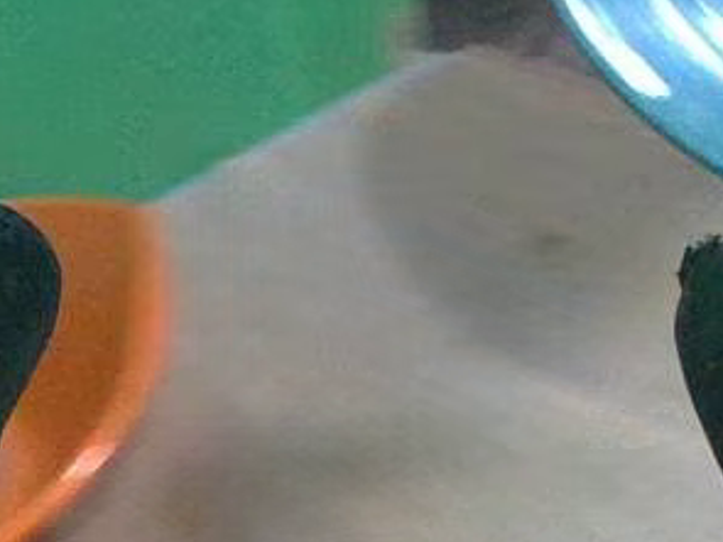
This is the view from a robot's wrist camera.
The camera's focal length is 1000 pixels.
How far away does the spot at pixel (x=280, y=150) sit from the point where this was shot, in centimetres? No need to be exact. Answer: Roughly 46 centimetres.
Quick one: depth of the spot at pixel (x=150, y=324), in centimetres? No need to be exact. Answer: About 27 centimetres from the camera.
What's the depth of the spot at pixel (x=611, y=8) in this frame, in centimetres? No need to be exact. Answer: Looks like 22 centimetres.
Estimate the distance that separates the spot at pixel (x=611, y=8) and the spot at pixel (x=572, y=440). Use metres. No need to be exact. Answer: Roughly 0.12 metres.
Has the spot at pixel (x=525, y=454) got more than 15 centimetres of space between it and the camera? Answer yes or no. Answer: Yes
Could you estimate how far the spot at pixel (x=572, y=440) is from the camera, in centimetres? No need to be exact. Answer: 28 centimetres.
